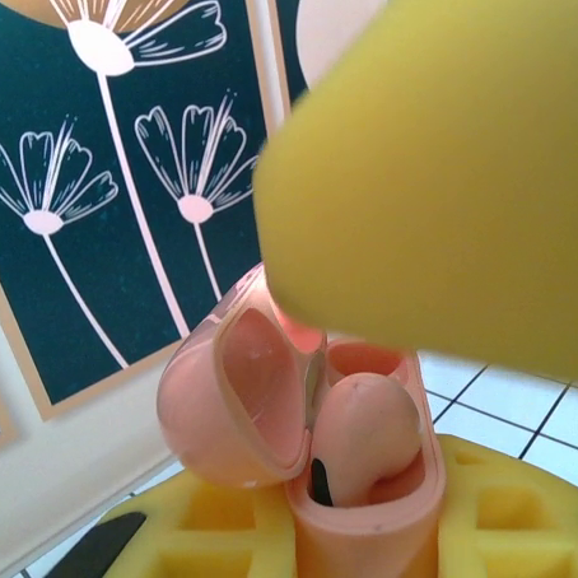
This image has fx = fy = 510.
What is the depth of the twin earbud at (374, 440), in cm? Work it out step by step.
Physical span: about 1.5 cm
Endpoints: (312, 440), (420, 440)
Span in the image = 420 - 312 = 108 px
Distance from the camera = focal length * physical span / span in the image = 510 * 1.5 / 108 = 7.1 cm
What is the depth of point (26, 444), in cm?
45.1
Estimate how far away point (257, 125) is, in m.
0.585
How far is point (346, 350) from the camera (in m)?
0.102
